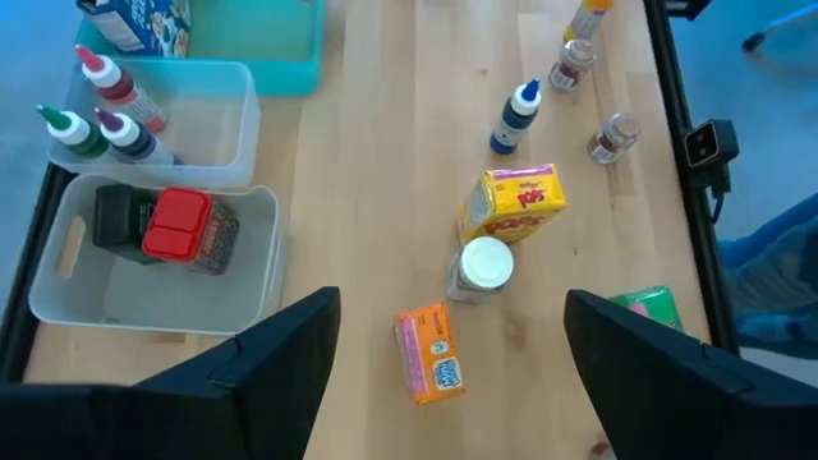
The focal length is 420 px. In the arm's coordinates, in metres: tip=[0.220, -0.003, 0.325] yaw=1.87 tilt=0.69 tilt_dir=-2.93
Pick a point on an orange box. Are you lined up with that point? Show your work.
Orange box: pixel (424, 337)
Going straight down, the gripper lands at: (406, 355)
Gap right in the picture ≈ 0.013 m
Gap up in the picture ≈ 0.013 m
Picture right, in the arm's axes = (cos(yaw), sin(yaw)) = (cos(1.87), sin(1.87)) = (-0.295, 0.956)
Picture up, in the arm's axes = (-sin(yaw), cos(yaw)) = (-0.956, -0.295)
Move = gap right · picture right + gap up · picture up = 0.013 · (-0.295, 0.956) + 0.013 · (-0.956, -0.295) = (-0.016, 0.009) m
Goal = tip + move = (0.220, -0.003) + (-0.016, 0.009) = (0.204, 0.006) m
Length of the move = √((-0.016)² + 0.009²) = 0.018 m
Lined up (within 0.02 m)? 0.018 < 0.02, so yes
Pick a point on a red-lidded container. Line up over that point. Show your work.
Red-lidded container: pixel (192, 234)
Going straight down, the gripper lands at: (406, 355)
Gap right in the picture ≈ -0.191 m
Gap up in the picture ≈ 0.105 m
Picture right, in the arm's axes = (cos(yaw), sin(yaw)) = (cos(1.87), sin(1.87)) = (-0.295, 0.956)
Picture up, in the arm's axes = (-sin(yaw), cos(yaw)) = (-0.956, -0.295)
Move = gap right · picture right + gap up · picture up = -0.191 · (-0.295, 0.956) + 0.105 · (-0.956, -0.295) = (-0.044, -0.214) m
Goal = tip + move = (0.220, -0.003) + (-0.044, -0.214) = (0.176, -0.217) m
Length of the move = √((-0.044)² + (-0.214)²) = 0.218 m
Lined up before the move (within 0.02 m)? 0.218 ≥ 0.02, so no
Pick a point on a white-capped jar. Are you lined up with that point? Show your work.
White-capped jar: pixel (481, 268)
Going straight down, the gripper lands at: (406, 355)
Gap right in the picture ≈ 0.063 m
Gap up in the picture ≈ 0.071 m
Picture right, in the arm's axes = (cos(yaw), sin(yaw)) = (cos(1.87), sin(1.87)) = (-0.295, 0.956)
Picture up, in the arm's axes = (-sin(yaw), cos(yaw)) = (-0.956, -0.295)
Move = gap right · picture right + gap up · picture up = 0.063 · (-0.295, 0.956) + 0.071 · (-0.956, -0.295) = (-0.086, 0.039) m
Goal = tip + move = (0.220, -0.003) + (-0.086, 0.039) = (0.134, 0.036) m
Length of the move = √((-0.086)² + 0.039²) = 0.094 m
Lined up (within 0.02 m)? 0.094 ≥ 0.02, so no
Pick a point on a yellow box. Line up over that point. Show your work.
Yellow box: pixel (515, 198)
Going straight down, the gripper lands at: (406, 355)
Gap right in the picture ≈ 0.092 m
Gap up in the picture ≈ 0.128 m
Picture right, in the arm's axes = (cos(yaw), sin(yaw)) = (cos(1.87), sin(1.87)) = (-0.295, 0.956)
Picture up, in the arm's axes = (-sin(yaw), cos(yaw)) = (-0.956, -0.295)
Move = gap right · picture right + gap up · picture up = 0.092 · (-0.295, 0.956) + 0.128 · (-0.956, -0.295) = (-0.150, 0.050) m
Goal = tip + move = (0.220, -0.003) + (-0.150, 0.050) = (0.070, 0.047) m
Length of the move = √((-0.150)² + 0.050²) = 0.158 m
Lined up before the move (within 0.02 m)? 0.158 ≥ 0.02, so no
